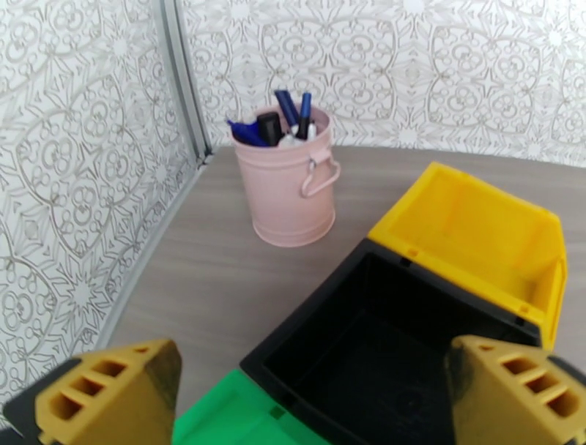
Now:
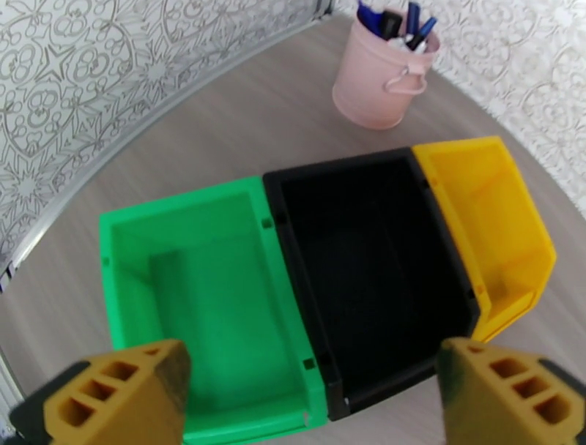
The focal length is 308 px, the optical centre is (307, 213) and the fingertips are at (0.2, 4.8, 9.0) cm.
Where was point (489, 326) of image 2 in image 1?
[548, 326]
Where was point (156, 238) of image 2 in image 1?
out of view
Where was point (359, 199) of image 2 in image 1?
[348, 319]
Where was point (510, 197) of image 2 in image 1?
[483, 205]
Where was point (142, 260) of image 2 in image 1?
out of view
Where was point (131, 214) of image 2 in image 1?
out of view
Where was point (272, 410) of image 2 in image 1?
out of view
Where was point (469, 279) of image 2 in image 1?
[507, 310]
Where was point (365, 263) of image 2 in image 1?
[395, 370]
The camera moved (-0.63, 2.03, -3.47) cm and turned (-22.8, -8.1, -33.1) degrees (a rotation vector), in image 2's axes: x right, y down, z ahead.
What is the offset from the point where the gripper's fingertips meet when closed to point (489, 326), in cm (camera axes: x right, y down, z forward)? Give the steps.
In image 1: (548, 326)
Lens distortion: too large to triangulate
Depth by eye ≈ 21.7 cm
Right of the camera ≈ 16.0 cm
Down from the camera ≈ 9.9 cm
Offset = (right, down, depth) − fingertips = (16.0, 9.9, 21.7) − (0.2, 4.8, 9.0) = (15.8, 5.1, 12.7) cm
If I closed now, would that point be between the fingertips? no
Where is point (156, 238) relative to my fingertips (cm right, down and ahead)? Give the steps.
In image 1: out of view, so can't triangulate
Depth by eye ≈ 21.7 cm
Right of the camera ≈ -11.8 cm
Down from the camera ≈ 1.9 cm
Offset = (right, down, depth) − fingertips = (-11.8, 1.9, 21.7) − (0.2, 4.8, 9.0) = (-12.0, -2.9, 12.7) cm
If I closed now, would that point be between the fingertips? no
